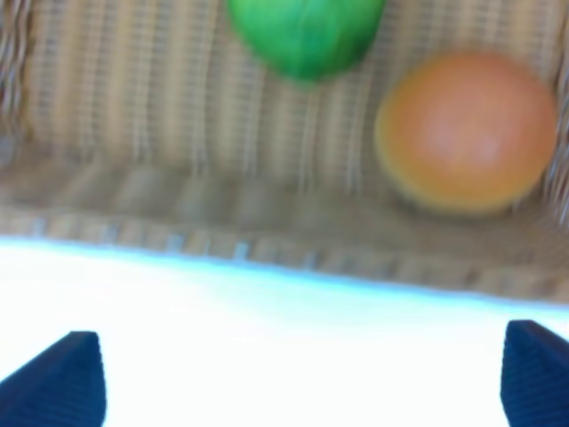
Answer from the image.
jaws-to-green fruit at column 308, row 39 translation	right: 0 centimeters, then up: 6 centimeters, then forward: 10 centimeters
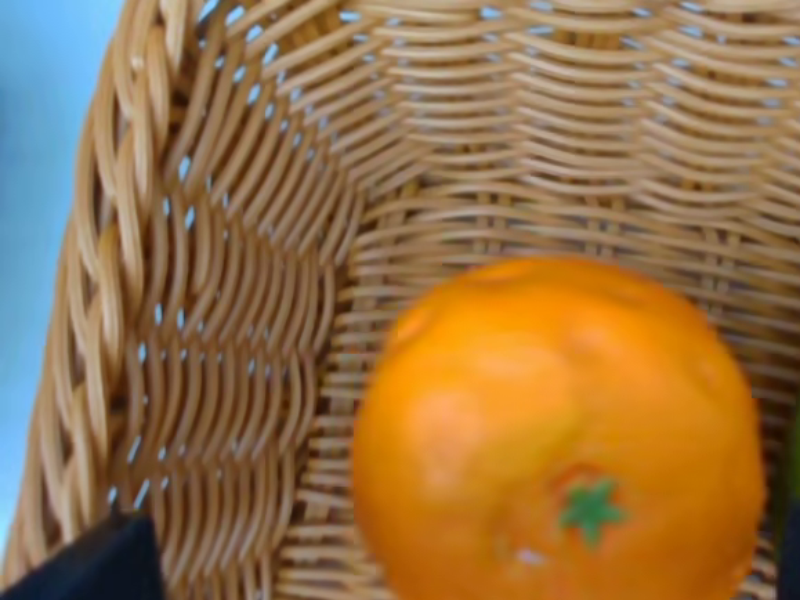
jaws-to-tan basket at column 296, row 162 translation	left: 3 centimeters, then up: 4 centimeters, then forward: 7 centimeters
